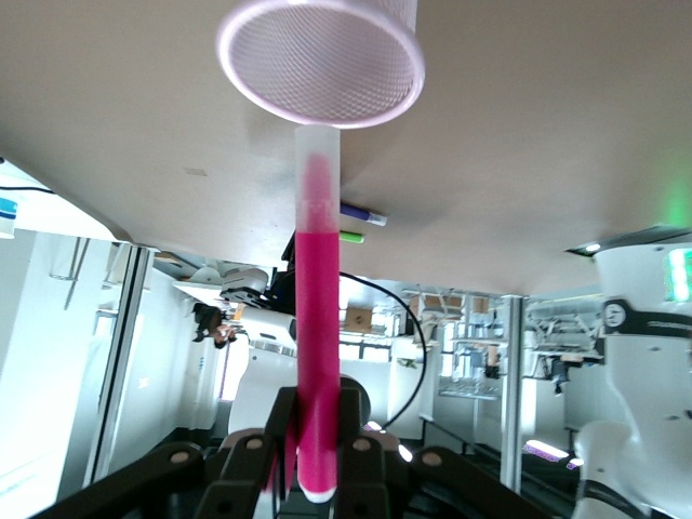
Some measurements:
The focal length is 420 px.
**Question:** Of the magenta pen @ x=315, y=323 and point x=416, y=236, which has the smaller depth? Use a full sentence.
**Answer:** Looking at the magenta pen @ x=315, y=323 and point x=416, y=236, the camera sits closer to the magenta pen @ x=315, y=323.

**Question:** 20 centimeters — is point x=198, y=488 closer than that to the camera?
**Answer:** Yes.

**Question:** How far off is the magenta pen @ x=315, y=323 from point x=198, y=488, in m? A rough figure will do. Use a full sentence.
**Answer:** The distance of point x=198, y=488 from the magenta pen @ x=315, y=323 is about 0.06 meters.

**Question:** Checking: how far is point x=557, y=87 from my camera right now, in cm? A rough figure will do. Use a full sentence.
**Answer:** Point x=557, y=87 sits 32 centimeters from the camera.

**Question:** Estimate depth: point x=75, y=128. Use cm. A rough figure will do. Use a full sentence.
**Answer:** The camera is separated from point x=75, y=128 by 47 centimeters.

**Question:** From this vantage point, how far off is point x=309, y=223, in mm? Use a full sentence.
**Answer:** From where the picture was taken, point x=309, y=223 is about 147 millimeters away.

